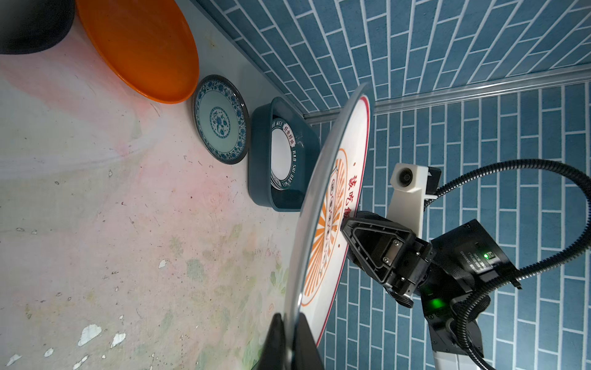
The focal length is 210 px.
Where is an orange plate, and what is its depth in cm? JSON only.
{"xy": [140, 35], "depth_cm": 27.4}
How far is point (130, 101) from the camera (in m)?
0.27
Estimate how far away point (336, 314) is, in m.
0.79
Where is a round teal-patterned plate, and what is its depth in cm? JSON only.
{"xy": [220, 113], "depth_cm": 40.3}
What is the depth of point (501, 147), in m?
0.59
